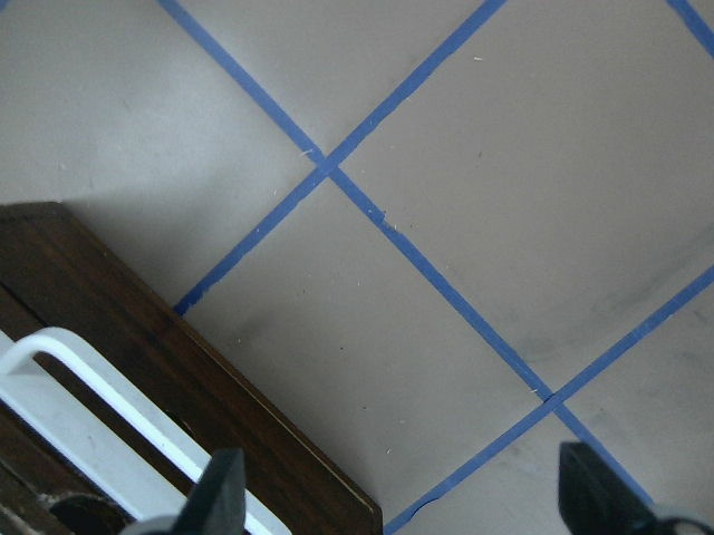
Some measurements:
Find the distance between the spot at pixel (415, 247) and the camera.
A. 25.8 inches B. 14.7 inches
B
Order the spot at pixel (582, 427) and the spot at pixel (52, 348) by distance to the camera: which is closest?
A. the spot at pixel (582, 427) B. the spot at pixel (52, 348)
B
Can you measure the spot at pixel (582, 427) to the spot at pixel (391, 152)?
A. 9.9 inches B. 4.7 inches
A
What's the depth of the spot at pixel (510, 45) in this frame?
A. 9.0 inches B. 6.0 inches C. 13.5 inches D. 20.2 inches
C
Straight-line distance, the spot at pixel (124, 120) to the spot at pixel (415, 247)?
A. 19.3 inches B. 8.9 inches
B
